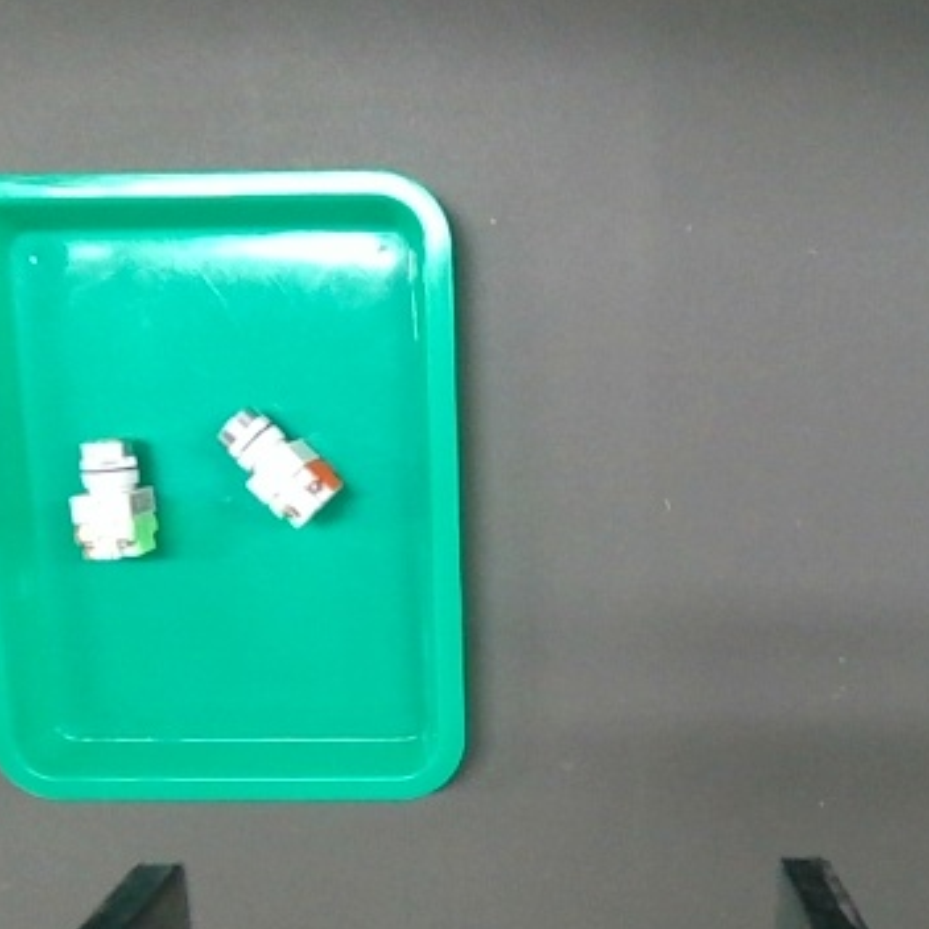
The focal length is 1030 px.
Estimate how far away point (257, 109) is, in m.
0.53
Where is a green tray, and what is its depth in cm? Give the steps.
Location: (265, 658)
Endpoints: (191, 175), (207, 797)
Span in the image = √((207 - 191)² + (797 - 175)²) = 622 px
Physical span ≈ 33.2 cm
Distance = focal length × physical span / span in the image = 1030 × 33.2 / 622 = 55.0 cm
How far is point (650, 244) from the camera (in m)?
0.54
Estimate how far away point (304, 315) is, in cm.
54.6
